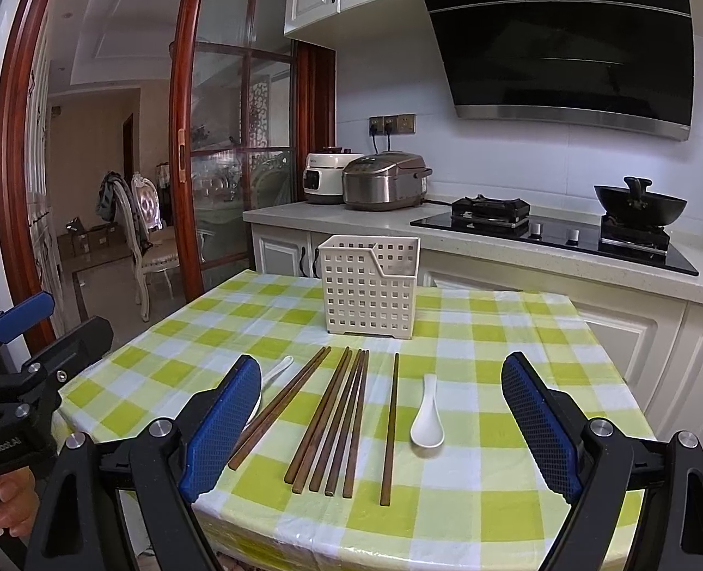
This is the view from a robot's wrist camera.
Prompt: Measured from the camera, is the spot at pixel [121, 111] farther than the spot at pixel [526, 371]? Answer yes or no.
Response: Yes.

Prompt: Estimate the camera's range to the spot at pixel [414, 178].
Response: Approximately 120.3 cm.

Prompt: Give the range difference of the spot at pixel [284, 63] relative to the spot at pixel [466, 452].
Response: Approximately 115.8 cm.

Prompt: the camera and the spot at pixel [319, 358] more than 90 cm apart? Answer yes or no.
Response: No.

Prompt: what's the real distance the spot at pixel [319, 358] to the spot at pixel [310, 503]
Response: Approximately 24.5 cm.

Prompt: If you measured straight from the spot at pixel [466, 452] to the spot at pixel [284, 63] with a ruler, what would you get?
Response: Approximately 182.2 cm.

